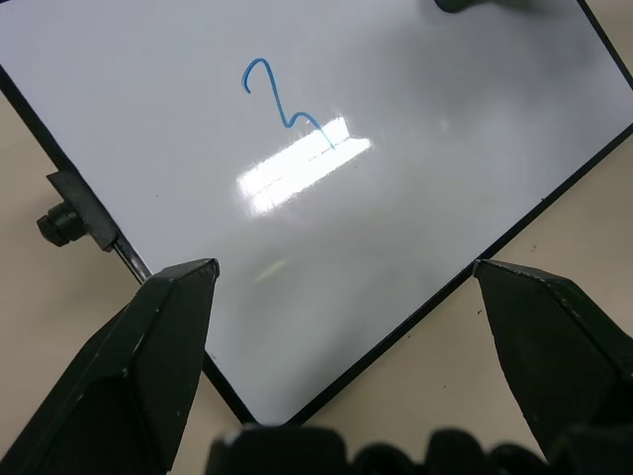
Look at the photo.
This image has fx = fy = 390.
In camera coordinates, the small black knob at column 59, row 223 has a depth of 0.13 metres.
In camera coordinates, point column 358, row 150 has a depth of 0.18 metres.
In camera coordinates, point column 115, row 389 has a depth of 0.06 metres.
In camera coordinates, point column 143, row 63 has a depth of 0.15 metres.
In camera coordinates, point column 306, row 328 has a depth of 0.16 metres.
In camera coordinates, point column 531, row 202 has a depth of 0.20 metres.
